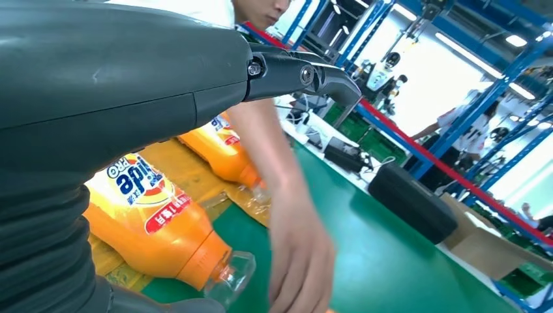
Q1. Depth to point (x=251, y=189), please. In cm, please.
A1. approx. 49 cm

Q2. Camera distance of point (x=158, y=257) in cm?
A2. approx. 25 cm

Q3. Give the 3D distance separating point (x=132, y=249) and point (x=251, y=189). In cm, please.
A3. approx. 25 cm

Q4. Please report the distance between the lens and point (x=132, y=249). In cm, please.
A4. approx. 25 cm

